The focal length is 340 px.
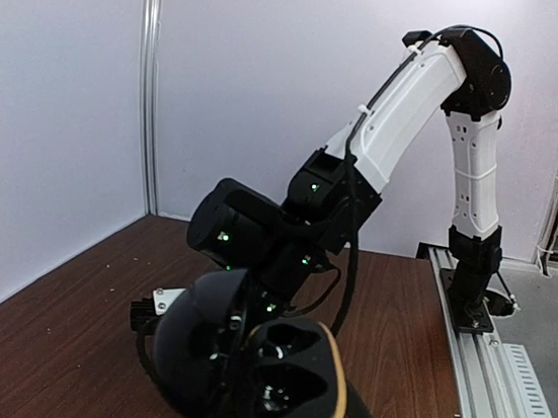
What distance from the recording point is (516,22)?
524 millimetres

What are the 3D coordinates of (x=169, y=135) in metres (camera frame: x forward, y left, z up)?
(0.849, 0.286, 0.194)

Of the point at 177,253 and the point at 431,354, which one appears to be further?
the point at 177,253

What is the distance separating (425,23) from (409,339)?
0.606m

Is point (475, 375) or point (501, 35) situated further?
point (501, 35)

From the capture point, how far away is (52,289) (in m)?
0.494

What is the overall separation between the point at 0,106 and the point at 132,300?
1.333 feet

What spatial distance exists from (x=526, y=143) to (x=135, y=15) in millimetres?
961

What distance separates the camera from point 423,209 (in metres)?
0.728

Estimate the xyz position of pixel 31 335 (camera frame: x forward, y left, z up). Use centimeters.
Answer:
(38.3, 36.0, -18.0)

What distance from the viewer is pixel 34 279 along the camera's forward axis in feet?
1.685

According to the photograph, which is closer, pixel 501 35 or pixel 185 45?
pixel 501 35

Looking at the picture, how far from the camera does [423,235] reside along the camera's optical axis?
29.40 inches

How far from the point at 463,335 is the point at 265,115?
60.0 cm

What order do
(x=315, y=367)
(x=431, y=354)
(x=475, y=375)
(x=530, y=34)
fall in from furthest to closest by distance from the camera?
1. (x=530, y=34)
2. (x=431, y=354)
3. (x=475, y=375)
4. (x=315, y=367)

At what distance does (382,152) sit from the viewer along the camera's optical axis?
1.001ft

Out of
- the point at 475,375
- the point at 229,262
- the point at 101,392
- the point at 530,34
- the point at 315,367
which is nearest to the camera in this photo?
the point at 315,367

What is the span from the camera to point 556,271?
617 mm

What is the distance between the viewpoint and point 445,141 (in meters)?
0.669

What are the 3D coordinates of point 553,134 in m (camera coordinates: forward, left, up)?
(0.567, -0.598, 0.169)

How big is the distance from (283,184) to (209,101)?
0.271 m

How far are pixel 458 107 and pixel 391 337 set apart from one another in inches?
12.98

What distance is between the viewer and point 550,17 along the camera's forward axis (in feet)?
1.606
